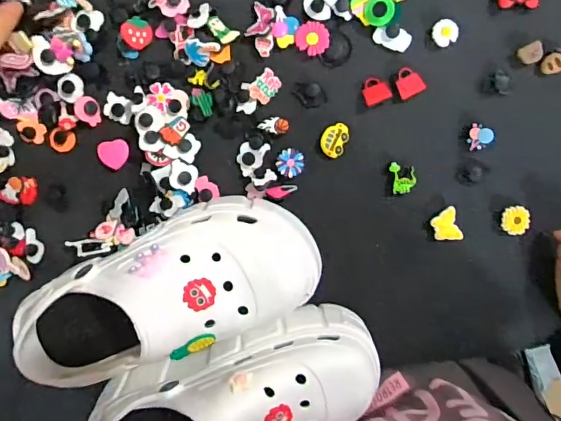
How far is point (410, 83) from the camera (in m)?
0.378
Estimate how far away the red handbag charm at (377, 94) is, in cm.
38.1
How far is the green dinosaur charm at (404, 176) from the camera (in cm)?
39.2
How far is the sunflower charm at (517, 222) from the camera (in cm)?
39.3
